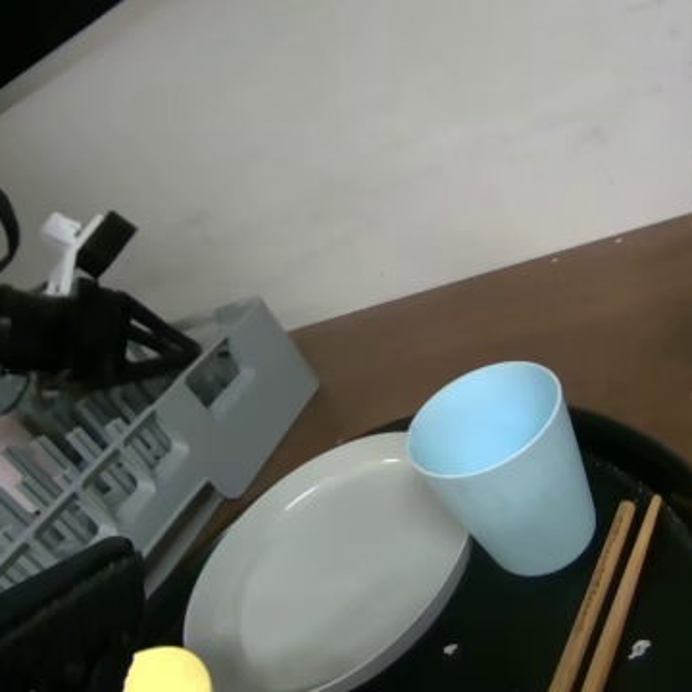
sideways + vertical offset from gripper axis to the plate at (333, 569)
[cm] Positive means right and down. [-6.3, 20.7]
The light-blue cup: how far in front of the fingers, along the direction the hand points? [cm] 20.5
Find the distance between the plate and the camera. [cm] 37.3
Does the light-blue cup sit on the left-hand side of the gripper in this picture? no
